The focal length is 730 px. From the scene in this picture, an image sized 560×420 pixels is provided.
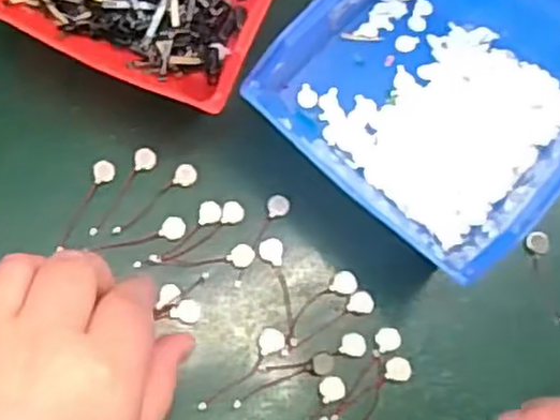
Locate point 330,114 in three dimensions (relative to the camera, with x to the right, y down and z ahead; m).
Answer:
(0.023, -0.046, 0.353)

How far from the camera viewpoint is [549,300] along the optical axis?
1.152ft

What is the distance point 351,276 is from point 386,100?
9.0 cm

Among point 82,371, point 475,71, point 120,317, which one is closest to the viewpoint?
point 82,371

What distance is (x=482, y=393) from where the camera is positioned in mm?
332

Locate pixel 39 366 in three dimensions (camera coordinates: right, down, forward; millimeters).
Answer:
(-77, 51, 229)

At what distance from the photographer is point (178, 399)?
0.985 feet

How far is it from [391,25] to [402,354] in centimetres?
16.1

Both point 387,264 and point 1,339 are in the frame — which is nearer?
point 1,339

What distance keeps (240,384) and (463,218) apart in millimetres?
125

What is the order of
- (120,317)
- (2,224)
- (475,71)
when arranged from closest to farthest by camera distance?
(120,317), (2,224), (475,71)

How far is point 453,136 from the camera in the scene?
359 mm

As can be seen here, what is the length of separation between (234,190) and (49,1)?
127mm

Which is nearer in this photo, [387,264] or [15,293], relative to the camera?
[15,293]

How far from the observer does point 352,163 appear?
34.5cm

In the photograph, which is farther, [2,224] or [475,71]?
[475,71]

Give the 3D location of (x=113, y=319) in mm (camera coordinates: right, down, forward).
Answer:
(-59, 39, 253)

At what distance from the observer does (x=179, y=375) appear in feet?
0.993

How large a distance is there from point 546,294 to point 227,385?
150 millimetres

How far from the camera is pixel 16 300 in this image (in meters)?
0.244

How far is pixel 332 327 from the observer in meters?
0.324

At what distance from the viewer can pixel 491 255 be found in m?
0.295

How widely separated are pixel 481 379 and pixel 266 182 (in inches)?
4.84
